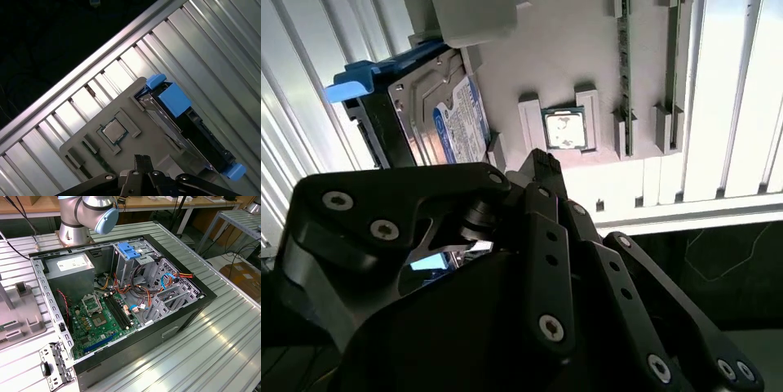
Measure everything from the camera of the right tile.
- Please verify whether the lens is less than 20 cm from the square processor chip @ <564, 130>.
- no
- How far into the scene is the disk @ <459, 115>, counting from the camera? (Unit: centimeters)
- around 20.7 cm
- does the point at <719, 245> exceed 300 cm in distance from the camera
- no
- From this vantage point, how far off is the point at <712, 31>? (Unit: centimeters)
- around 24.6 cm
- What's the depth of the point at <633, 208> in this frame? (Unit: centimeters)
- around 33.8 cm
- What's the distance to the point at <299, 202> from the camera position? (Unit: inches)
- around 2.7 in
